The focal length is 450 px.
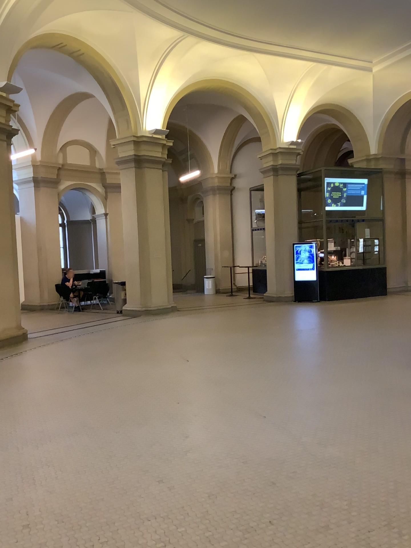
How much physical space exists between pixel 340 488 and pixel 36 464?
2259mm

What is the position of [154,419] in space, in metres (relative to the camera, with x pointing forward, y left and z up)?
(4.37, 0.48, -1.45)

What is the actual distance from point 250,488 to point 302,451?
681 millimetres

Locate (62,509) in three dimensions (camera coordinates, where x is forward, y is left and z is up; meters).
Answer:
(2.90, 0.91, -1.54)

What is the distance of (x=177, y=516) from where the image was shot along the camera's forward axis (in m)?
2.81

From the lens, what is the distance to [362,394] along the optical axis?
4.88m

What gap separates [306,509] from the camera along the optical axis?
2803 millimetres

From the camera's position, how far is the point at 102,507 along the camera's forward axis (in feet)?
9.57

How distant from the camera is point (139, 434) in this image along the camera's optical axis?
4.02 meters

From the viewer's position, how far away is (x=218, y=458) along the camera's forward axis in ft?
11.6

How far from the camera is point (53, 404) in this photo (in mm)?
4883

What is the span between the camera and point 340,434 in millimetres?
3885

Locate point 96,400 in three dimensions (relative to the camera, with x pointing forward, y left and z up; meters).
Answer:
(4.98, 1.19, -1.45)

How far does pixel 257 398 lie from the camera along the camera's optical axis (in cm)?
490
